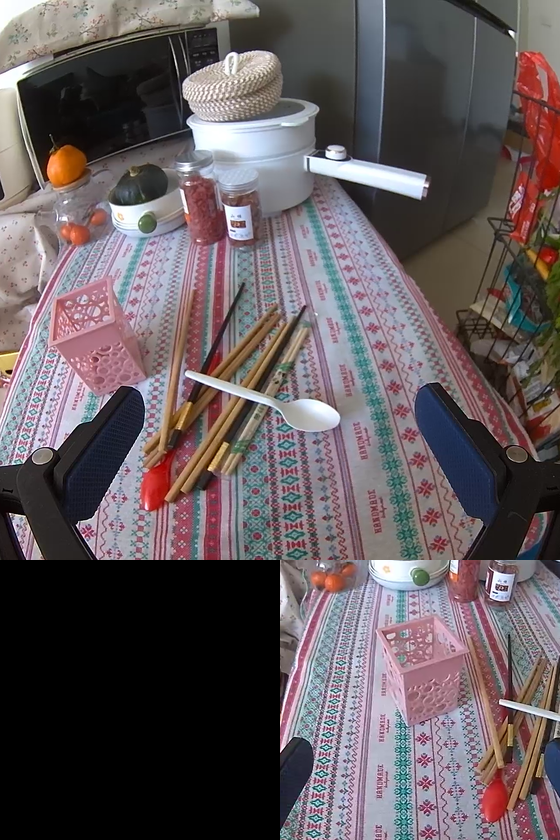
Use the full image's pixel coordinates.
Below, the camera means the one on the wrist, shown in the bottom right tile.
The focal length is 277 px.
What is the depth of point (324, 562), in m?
0.51
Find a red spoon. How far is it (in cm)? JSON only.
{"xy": [495, 798], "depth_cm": 25.3}
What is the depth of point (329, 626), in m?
0.47
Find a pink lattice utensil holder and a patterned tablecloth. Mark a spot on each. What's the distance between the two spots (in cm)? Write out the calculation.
Pink lattice utensil holder: at (423, 668), depth ≈ 26.5 cm
Patterned tablecloth: at (367, 807), depth ≈ 25.1 cm
Gap in the image plane ≈ 15.5 cm
Depth gap = 26.5 - 25.1 = 1.4 cm
Total distance = sqrt(gap in the image plane^2 + depth gap^2) = sqrt(15.5^2 + 1.4^2) = 15.6 cm
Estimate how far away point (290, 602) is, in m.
0.59
